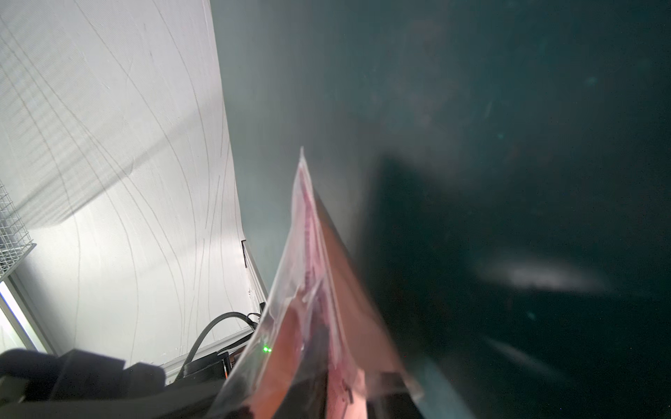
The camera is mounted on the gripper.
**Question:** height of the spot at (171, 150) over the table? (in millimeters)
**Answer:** 111 millimetres.

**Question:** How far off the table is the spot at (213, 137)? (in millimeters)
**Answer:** 27 millimetres.

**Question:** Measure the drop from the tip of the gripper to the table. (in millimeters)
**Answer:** 29 millimetres.

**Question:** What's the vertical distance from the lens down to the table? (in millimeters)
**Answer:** 66 millimetres.

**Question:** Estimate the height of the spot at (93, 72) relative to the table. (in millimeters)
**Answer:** 197 millimetres.

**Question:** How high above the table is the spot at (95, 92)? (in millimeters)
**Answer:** 202 millimetres.

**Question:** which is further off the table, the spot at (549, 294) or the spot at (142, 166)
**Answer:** The spot at (142, 166).

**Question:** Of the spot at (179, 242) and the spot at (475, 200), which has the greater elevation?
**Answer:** The spot at (179, 242).

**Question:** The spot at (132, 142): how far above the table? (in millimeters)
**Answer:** 172 millimetres.

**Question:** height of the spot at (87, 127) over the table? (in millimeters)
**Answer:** 229 millimetres.

